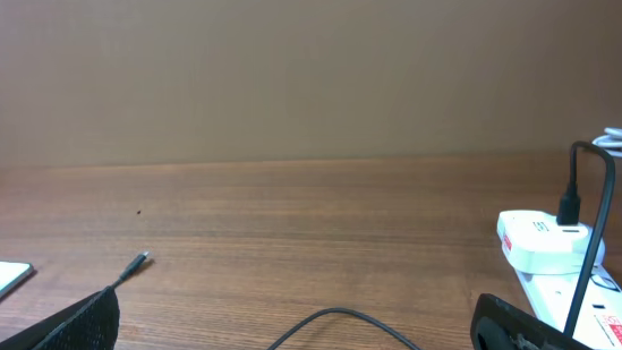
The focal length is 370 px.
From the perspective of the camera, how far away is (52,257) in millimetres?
441

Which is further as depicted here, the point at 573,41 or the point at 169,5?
the point at 169,5

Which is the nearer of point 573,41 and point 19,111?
point 573,41

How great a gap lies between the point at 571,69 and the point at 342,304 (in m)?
0.469

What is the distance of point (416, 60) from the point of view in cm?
54.8

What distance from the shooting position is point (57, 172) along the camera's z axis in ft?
2.310

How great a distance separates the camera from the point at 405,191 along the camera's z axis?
1.667 ft

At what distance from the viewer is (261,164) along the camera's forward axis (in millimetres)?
640

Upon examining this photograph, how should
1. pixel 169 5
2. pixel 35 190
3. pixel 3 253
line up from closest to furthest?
pixel 3 253, pixel 169 5, pixel 35 190

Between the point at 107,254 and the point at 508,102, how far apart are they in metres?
0.594

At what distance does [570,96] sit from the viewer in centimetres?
54.2

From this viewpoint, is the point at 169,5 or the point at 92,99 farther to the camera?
the point at 92,99

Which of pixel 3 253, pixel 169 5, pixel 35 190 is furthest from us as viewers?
pixel 35 190

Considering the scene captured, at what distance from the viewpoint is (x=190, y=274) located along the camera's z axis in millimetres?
391

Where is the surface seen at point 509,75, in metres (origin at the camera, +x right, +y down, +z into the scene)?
(0.286, -0.144, 0.541)

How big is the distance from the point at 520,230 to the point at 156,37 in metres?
0.571

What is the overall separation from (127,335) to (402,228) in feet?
1.000

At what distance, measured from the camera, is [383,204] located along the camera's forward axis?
0.483m

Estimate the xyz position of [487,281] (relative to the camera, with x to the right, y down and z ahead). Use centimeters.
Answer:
(16.3, 9.9, 34.5)

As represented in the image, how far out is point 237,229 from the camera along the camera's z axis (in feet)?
1.522

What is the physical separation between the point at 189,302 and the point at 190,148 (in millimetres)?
372

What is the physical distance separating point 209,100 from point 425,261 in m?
0.434

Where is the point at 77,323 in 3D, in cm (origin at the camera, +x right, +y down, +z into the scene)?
(-5.0, 3.2, 7.5)
